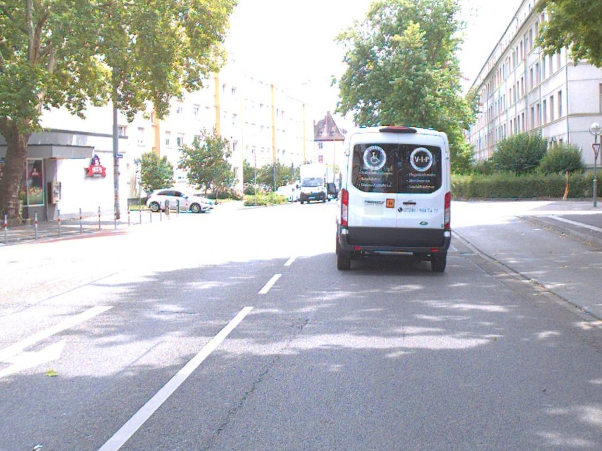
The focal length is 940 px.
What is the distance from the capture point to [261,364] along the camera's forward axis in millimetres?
8331

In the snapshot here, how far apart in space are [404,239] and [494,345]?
661cm

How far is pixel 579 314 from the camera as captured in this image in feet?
37.2

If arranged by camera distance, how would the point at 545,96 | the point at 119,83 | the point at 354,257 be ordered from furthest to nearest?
the point at 545,96 > the point at 119,83 > the point at 354,257

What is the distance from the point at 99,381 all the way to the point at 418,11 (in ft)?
227

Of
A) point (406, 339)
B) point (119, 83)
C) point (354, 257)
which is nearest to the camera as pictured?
point (406, 339)

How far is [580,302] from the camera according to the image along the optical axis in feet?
40.2

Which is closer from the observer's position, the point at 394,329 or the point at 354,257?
the point at 394,329

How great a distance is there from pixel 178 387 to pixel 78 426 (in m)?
1.18

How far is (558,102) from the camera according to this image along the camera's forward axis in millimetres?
61312

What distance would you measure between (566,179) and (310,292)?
1509 inches

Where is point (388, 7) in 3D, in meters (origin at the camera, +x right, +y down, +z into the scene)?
(7.11, -16.85, 75.70)

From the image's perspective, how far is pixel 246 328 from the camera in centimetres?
1044

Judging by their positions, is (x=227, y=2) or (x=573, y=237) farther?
(x=227, y=2)

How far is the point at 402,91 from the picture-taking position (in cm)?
7197

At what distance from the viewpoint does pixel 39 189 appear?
46769 millimetres

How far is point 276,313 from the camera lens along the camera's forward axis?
450 inches

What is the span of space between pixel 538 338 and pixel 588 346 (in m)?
0.57

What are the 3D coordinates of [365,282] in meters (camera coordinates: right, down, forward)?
(1.01, 0.86, 14.87)

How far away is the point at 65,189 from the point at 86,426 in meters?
44.6

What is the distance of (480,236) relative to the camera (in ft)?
84.1

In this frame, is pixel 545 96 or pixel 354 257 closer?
pixel 354 257

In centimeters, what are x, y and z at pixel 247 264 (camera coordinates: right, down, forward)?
(-101, 70, 1810)
